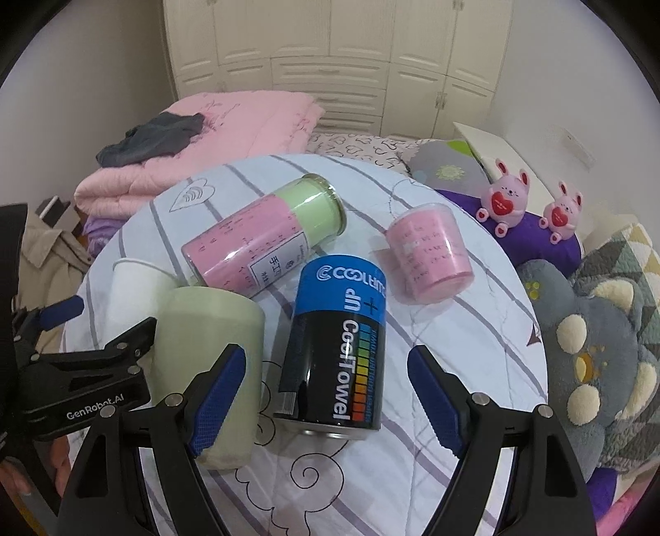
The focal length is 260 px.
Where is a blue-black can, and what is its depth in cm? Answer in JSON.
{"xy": [338, 351], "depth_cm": 13.1}
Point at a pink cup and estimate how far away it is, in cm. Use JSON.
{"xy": [429, 256], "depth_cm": 18.4}
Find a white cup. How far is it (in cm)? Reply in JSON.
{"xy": [136, 292], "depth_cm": 15.0}
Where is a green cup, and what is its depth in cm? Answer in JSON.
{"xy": [206, 354], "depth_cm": 12.3}
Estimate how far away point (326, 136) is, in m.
1.283
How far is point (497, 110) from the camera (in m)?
1.147
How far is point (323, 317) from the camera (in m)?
0.143
